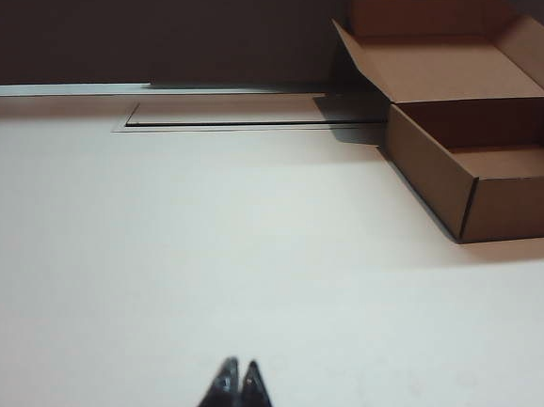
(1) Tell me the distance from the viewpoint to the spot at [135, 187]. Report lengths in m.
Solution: 0.457 meters
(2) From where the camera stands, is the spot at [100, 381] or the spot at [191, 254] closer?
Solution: the spot at [100, 381]
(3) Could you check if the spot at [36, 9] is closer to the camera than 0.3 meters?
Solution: no
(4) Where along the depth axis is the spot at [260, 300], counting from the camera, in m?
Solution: 0.313 meters
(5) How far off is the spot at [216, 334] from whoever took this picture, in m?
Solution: 0.287 meters
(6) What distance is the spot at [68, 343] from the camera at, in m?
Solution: 0.284 meters
